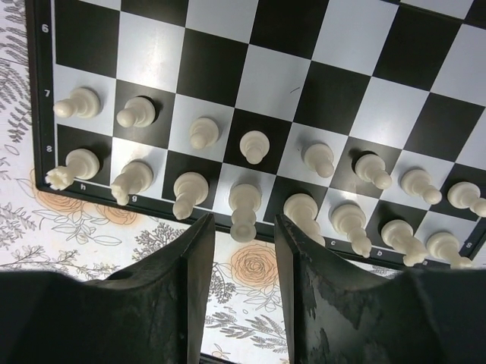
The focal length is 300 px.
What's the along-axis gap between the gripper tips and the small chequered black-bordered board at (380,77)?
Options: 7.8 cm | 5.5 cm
5.5 cm
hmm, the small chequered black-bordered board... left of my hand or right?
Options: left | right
right
